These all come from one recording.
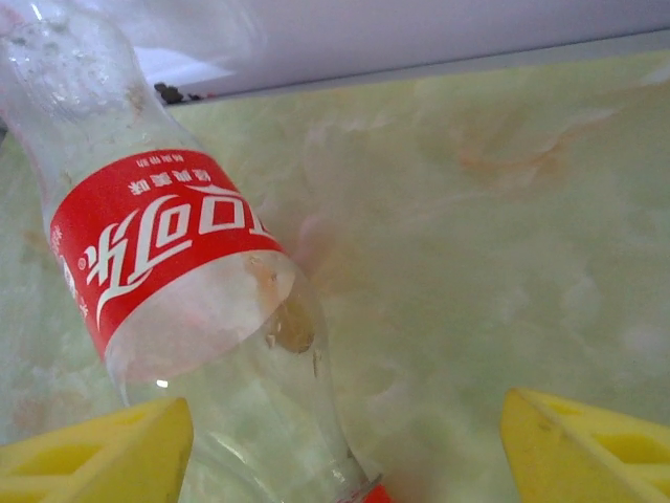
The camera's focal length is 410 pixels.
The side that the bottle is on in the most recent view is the left.
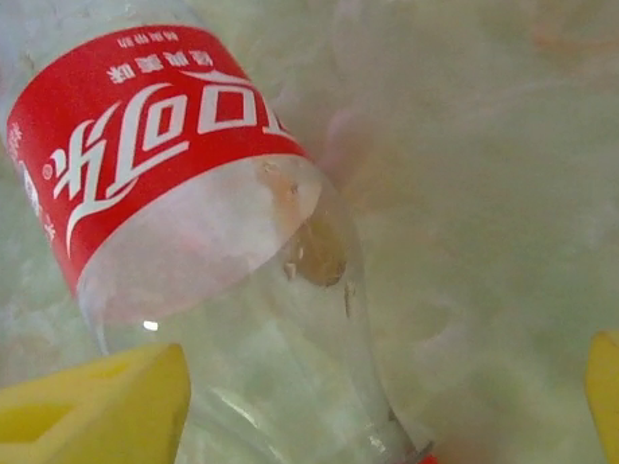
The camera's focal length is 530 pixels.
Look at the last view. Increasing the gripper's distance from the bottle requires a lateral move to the right.
